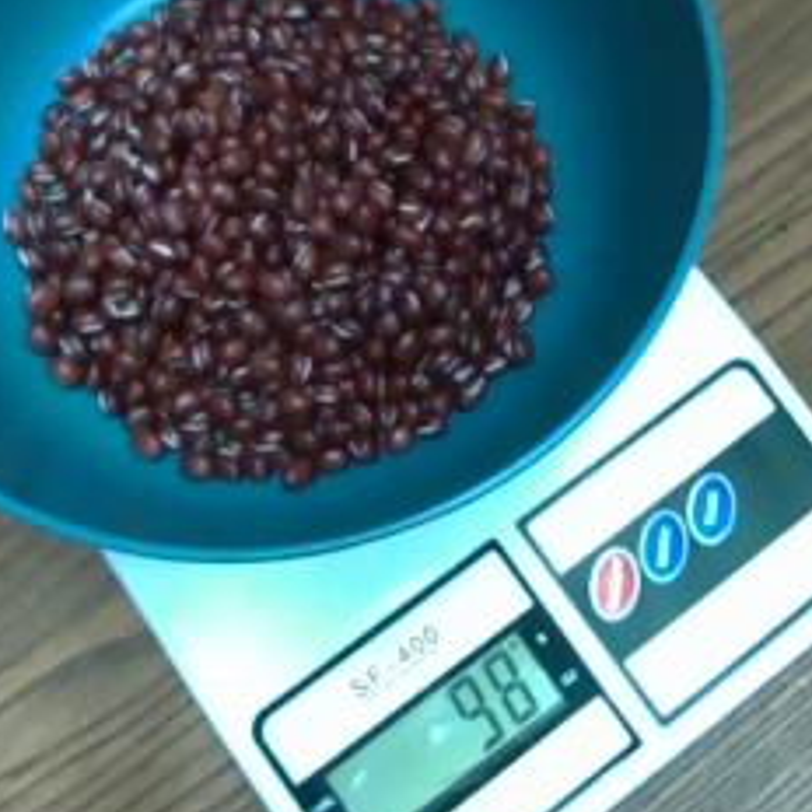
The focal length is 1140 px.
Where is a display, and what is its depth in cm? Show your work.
Position in the image: (498, 698)
Endpoints: (347, 808), (541, 670)
Apparent size = sqrt((541 - 347)**2 + (808 - 670)**2) = 238 px
Actual size ~ 5.1 cm
Distance from the camera = focal length * actual size / apparent size = 1140 * 5.1 / 238 = 24.4 cm
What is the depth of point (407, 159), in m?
0.25
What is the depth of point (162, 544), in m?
0.18
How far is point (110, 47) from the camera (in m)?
0.26
